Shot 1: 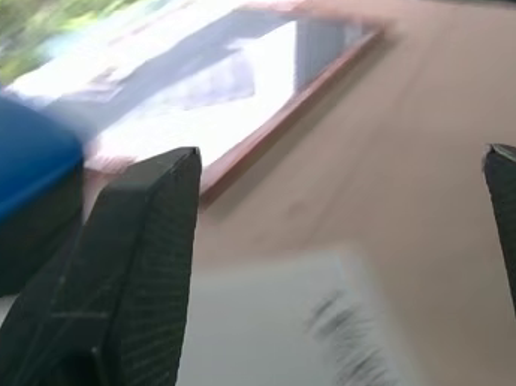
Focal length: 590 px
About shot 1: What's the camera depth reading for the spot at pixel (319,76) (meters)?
0.598 m.
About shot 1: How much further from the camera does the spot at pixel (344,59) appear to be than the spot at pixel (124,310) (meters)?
0.567 m.
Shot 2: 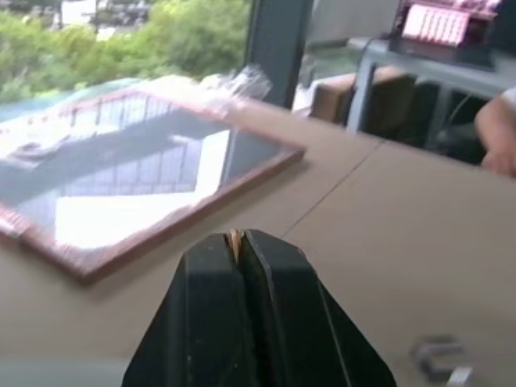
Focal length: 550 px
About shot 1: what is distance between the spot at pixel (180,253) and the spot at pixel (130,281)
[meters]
0.022 m.
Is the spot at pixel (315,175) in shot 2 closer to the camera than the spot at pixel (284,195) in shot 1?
No.
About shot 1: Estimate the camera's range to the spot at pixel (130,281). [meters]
0.068 m.
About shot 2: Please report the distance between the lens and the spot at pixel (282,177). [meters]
0.643 m.
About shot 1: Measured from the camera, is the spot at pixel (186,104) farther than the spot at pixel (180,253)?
Yes.
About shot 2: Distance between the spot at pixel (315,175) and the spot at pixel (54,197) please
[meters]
0.314 m.
